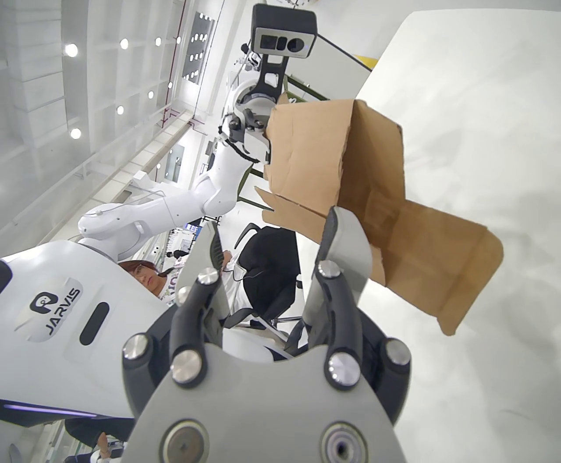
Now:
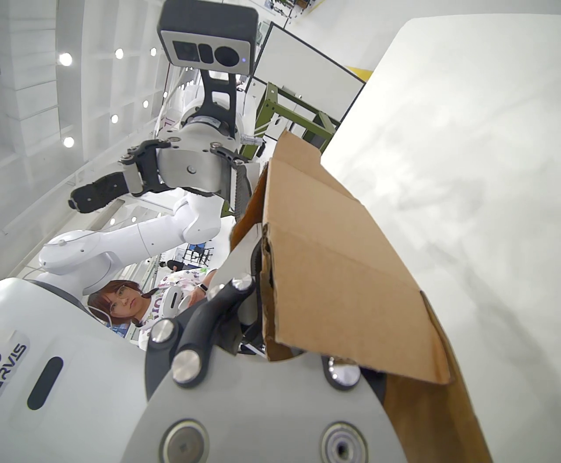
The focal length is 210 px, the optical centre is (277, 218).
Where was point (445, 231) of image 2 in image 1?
[436, 187]
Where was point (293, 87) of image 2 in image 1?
[301, 76]
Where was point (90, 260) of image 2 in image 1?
[124, 227]
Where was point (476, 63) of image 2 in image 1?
[465, 50]
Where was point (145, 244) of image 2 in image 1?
[171, 215]
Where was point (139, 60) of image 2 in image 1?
[143, 51]
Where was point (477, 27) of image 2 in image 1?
[467, 19]
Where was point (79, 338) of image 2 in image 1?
[123, 289]
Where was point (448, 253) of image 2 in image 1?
[437, 204]
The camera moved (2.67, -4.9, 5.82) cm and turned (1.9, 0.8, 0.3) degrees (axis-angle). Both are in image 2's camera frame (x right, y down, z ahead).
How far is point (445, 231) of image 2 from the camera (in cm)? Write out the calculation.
Match in image 1: (436, 187)
Lens distortion: too large to triangulate
Estimated depth ≈ 22.6 cm
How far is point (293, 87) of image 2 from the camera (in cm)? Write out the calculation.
Match in image 1: (301, 76)
Lens distortion: small
With the camera's turn undone = (301, 76) rotated by (-1.9, -0.8, -0.3) degrees = (297, 86)
Disparity in x = 297 - 293 = 4 px, too small to triangulate
Estimated depth ≈ 136.8 cm
